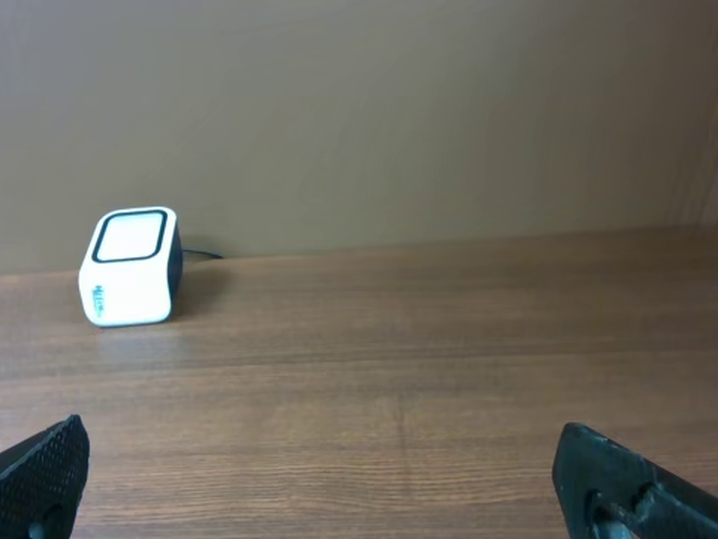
Determine whether pixel (579, 126) is positioned farther from the camera than pixel (633, 409). Answer: yes
Compute the norm of the vector from the plain tan wall at (373, 104) to pixel (385, 111). Give it in inches. Answer: 0.7 inches
From where this photo was taken, how far away is pixel (385, 111) (inches)? Answer: 23.1 inches
Tell me the distance from the viewpoint to the plain tan wall at (373, 104). Give it in inches. Answer: 22.8 inches
Which sits closer to the camera, pixel (413, 226) or pixel (216, 57), in this frame? Answer: pixel (216, 57)
What distance is pixel (588, 211) from the camera at (inches)? Answer: 26.5 inches
Pixel (498, 261) is how far from the camera (inches)? Answer: 24.0 inches
How far is pixel (579, 126) from pixel (498, 261) (inches)? Answer: 7.8 inches
